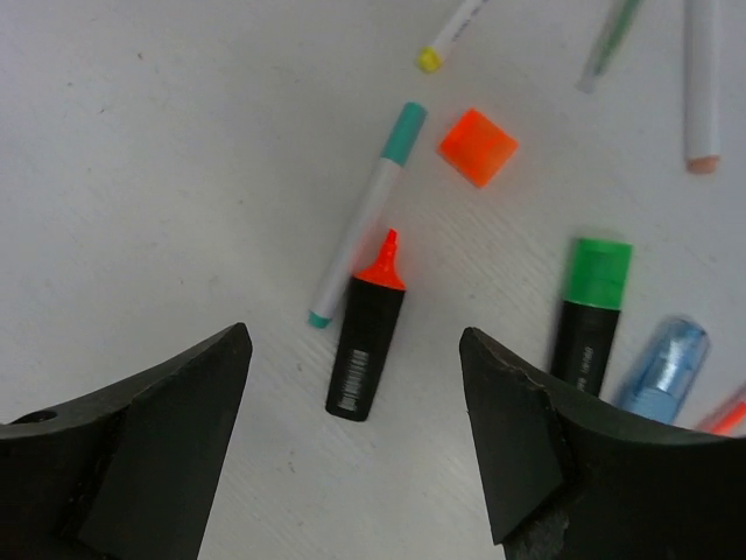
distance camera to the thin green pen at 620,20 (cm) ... 21.8
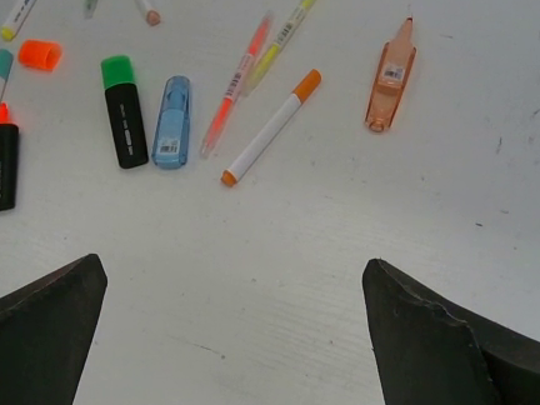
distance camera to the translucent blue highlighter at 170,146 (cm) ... 38.2
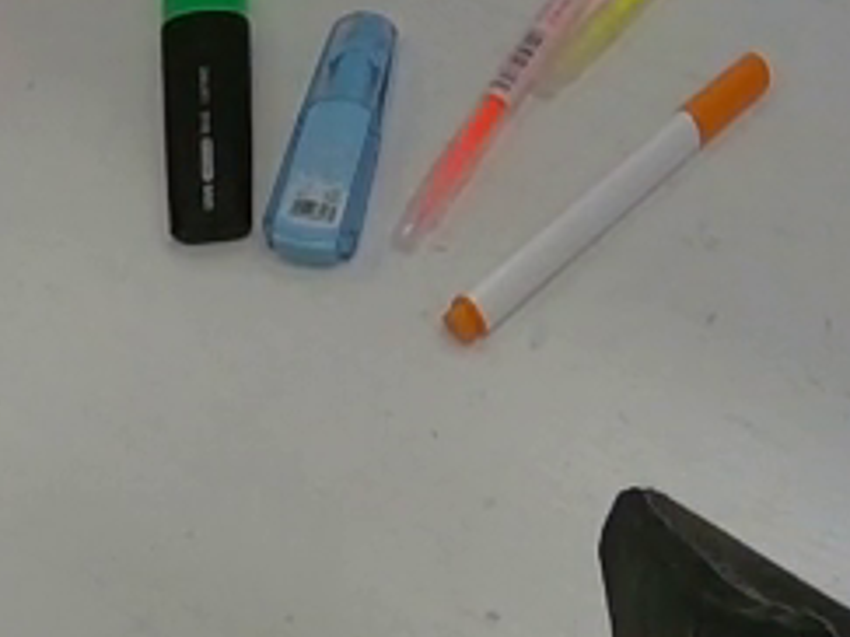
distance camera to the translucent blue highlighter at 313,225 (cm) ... 38.3
